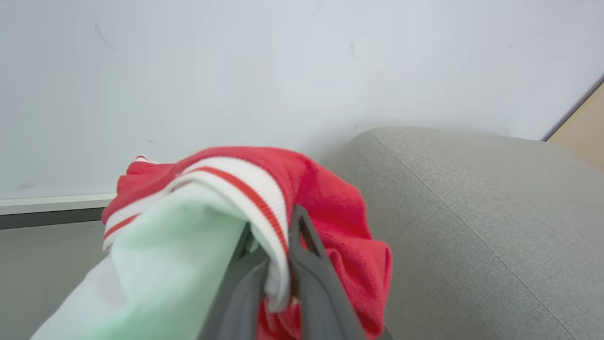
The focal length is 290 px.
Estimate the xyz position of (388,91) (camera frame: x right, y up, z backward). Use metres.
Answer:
(0.205, 0.187, -0.734)

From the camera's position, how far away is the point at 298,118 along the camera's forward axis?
0.646 meters

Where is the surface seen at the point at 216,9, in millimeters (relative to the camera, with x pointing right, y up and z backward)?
(-125, 236, -428)

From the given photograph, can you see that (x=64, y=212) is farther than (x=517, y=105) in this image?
No

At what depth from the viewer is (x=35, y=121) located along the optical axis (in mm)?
388

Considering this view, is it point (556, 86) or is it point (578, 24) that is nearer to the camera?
point (578, 24)

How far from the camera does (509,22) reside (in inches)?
30.33

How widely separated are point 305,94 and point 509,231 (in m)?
0.421

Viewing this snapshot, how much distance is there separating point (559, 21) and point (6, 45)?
1229 mm

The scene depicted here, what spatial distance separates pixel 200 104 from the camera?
0.510 metres

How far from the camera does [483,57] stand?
820 millimetres

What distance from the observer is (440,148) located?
1.871ft

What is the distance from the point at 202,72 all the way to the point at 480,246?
498 mm

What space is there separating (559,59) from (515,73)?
0.217m

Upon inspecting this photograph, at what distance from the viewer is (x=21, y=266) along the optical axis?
0.419m

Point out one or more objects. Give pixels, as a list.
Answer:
- garment [333, 203]

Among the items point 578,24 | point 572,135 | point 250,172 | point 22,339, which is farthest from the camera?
point 572,135

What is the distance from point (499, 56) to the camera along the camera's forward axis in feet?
2.781
